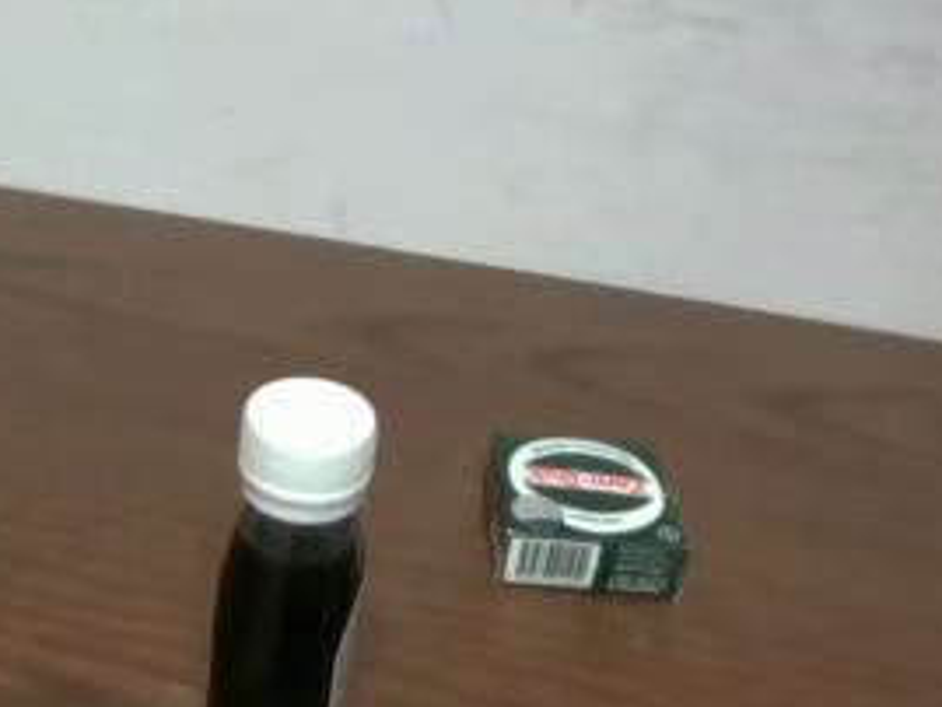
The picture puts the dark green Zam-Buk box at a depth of 15 inches.
